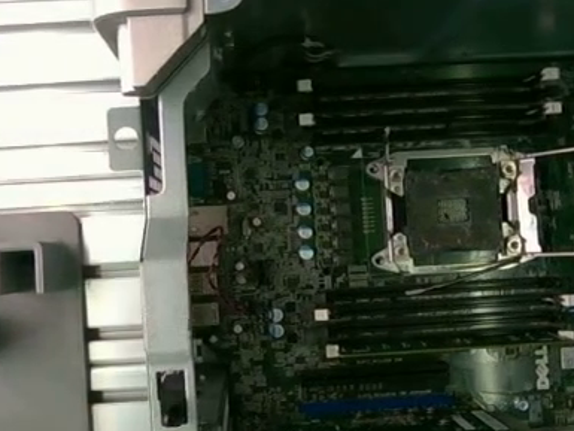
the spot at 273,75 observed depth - 35.7 centimetres
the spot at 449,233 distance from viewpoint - 36.5 centimetres
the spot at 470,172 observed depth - 36.8 centimetres
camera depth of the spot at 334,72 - 36.3 centimetres
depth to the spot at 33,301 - 36.2 centimetres
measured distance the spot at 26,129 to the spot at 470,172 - 28.1 centimetres
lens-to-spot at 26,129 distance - 37.3 centimetres
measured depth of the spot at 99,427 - 36.5 centimetres
